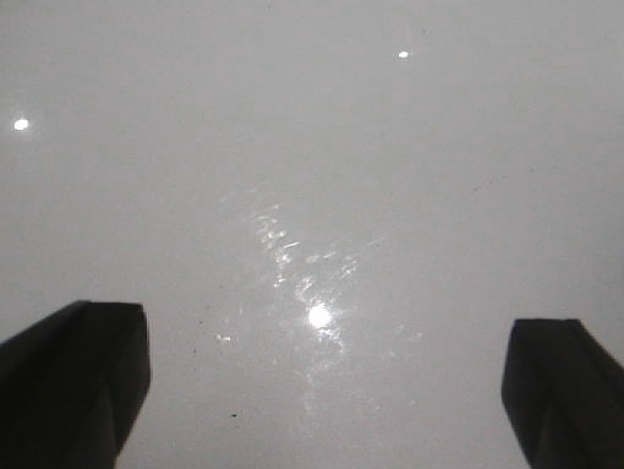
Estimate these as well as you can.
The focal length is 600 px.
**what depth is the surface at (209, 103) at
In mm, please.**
543

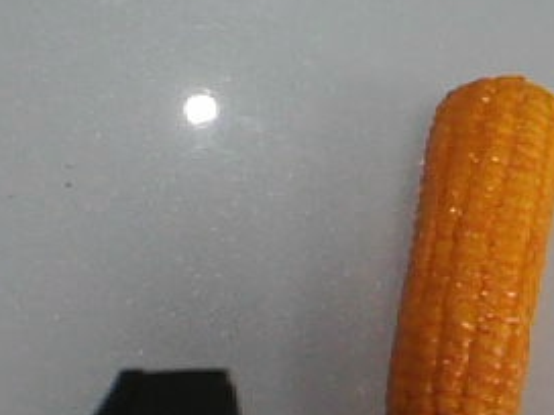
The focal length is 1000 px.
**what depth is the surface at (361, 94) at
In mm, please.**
362

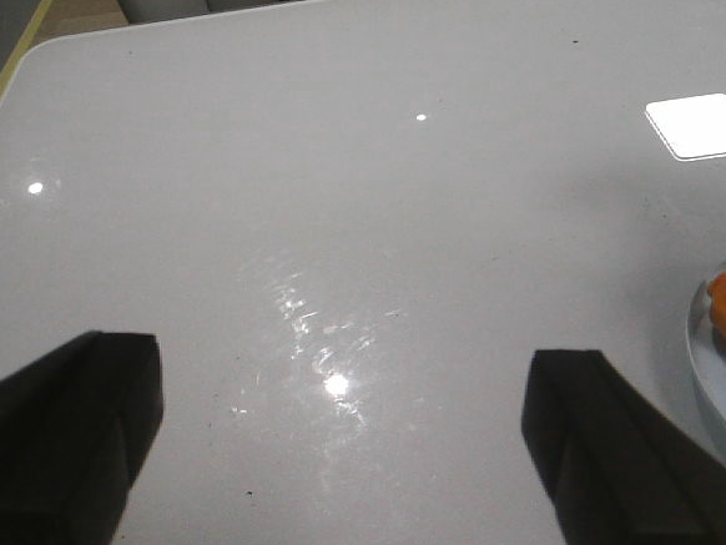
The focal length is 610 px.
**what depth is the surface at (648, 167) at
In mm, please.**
497

